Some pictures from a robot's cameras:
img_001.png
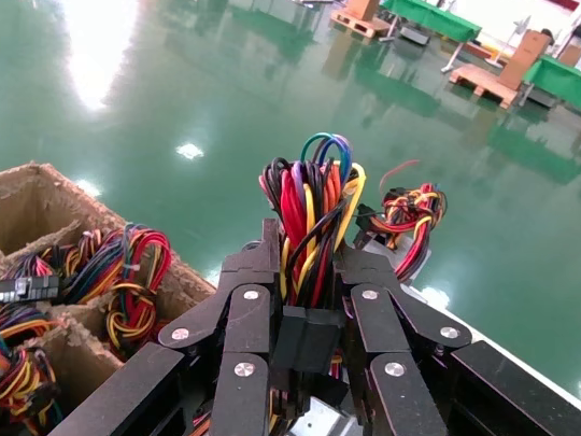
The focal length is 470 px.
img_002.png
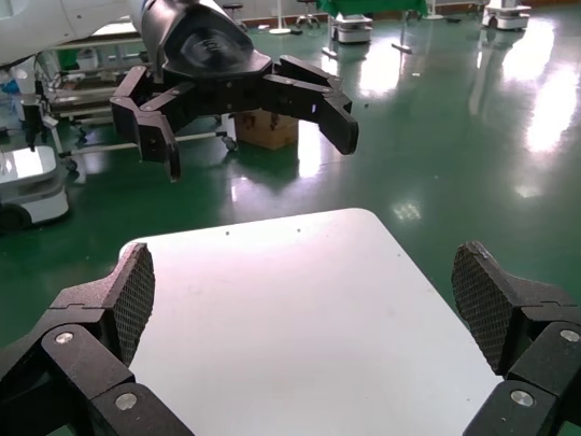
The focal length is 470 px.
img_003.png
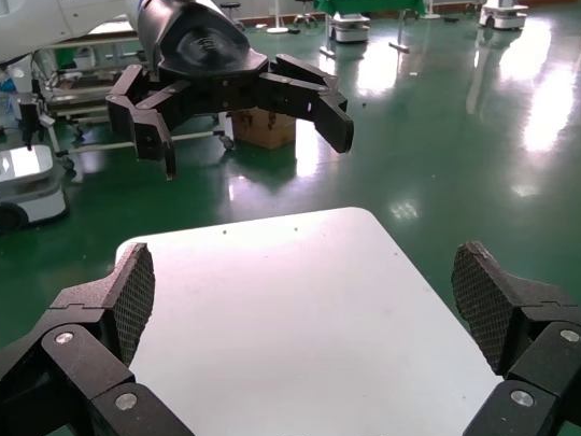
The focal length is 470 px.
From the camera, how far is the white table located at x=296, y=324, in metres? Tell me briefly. Approximately 0.77 m.
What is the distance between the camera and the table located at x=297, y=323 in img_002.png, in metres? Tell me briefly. Somewhere near 0.78 m.
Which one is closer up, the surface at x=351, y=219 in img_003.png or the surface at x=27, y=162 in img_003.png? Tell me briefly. The surface at x=351, y=219 in img_003.png, it seems.
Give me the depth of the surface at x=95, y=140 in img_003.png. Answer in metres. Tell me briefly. The surface at x=95, y=140 in img_003.png sits about 3.41 m away.
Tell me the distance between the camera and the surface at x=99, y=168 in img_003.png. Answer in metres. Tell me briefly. It's 3.00 m away.
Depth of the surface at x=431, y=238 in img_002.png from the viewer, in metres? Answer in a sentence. The camera is 2.30 m from the surface at x=431, y=238 in img_002.png.
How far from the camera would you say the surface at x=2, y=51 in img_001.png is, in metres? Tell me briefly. 2.72 m or so.
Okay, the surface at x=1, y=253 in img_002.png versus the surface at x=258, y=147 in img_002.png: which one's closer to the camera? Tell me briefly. The surface at x=1, y=253 in img_002.png is nearer.
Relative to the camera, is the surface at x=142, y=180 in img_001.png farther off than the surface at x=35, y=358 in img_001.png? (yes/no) Yes.
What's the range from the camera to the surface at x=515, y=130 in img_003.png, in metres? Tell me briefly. It's 3.47 m away.
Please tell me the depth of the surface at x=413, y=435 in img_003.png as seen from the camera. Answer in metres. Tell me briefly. I'd estimate 0.60 m.
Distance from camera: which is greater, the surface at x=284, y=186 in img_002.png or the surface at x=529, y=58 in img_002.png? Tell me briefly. Looks like the surface at x=529, y=58 in img_002.png.
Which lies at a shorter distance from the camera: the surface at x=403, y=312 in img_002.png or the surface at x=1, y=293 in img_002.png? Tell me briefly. The surface at x=403, y=312 in img_002.png is in front.
